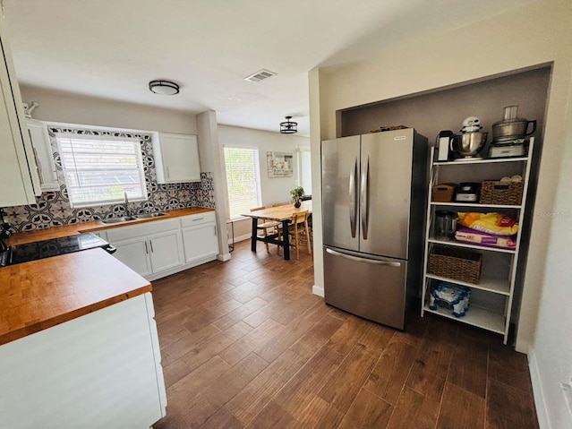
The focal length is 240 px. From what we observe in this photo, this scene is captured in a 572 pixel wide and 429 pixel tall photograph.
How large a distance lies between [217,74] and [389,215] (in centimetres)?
211

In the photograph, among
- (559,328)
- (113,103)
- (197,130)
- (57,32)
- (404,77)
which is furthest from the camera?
(197,130)

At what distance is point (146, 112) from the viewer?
3.38 metres

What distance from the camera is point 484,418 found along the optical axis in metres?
1.35

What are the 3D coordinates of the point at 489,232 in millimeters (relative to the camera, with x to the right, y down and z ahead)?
(1591, 141, 1860)

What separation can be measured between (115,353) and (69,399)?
217 mm

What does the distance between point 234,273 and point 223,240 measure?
0.73m

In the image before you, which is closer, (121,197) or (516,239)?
(516,239)

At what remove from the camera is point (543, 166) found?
1.59 meters

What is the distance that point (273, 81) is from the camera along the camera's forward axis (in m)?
2.59

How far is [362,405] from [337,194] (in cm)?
157

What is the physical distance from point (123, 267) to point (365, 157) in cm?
194

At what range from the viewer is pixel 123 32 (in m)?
1.63

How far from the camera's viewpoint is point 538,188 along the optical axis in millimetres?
1619

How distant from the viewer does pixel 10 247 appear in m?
2.02

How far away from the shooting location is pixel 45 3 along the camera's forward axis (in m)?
1.32

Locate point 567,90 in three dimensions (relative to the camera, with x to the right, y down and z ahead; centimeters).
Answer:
(175, -77, 147)

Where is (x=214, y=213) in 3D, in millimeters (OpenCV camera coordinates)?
(-1178, -14, 3890)

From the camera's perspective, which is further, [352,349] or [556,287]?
[352,349]

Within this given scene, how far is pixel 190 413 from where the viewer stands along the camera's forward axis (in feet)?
4.79

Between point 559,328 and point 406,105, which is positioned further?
point 406,105

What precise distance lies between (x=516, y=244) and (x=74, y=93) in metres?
4.50

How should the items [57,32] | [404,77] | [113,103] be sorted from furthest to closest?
[113,103] > [404,77] > [57,32]
